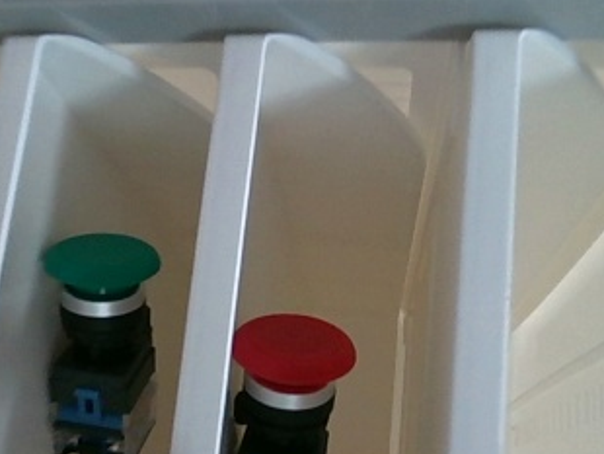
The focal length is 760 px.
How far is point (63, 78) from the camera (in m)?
0.232
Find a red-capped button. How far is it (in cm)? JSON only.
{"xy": [295, 353], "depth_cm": 22.5}
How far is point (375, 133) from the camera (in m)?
0.246
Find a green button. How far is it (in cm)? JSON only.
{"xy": [106, 265], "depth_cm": 24.5}
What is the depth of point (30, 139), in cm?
22.0
